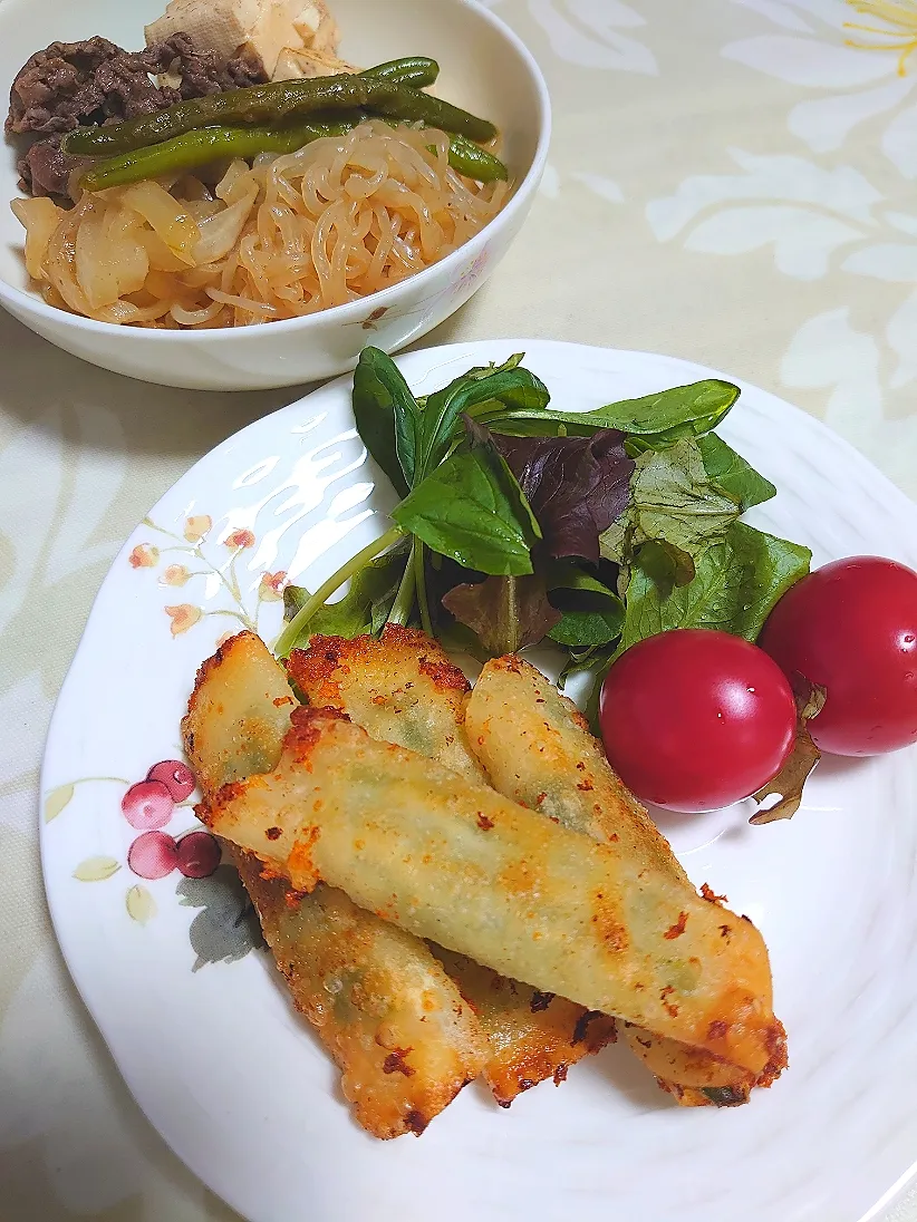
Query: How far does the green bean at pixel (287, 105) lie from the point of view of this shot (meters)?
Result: 0.250 m
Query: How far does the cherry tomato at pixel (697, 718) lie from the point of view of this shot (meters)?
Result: 0.203 m
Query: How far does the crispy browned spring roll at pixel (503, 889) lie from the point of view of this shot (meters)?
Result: 0.183 m
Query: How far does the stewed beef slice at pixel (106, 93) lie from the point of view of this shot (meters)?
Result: 0.255 m
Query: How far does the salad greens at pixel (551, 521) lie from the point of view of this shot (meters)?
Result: 0.214 m
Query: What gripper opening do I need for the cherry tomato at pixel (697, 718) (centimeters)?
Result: 3.1 cm
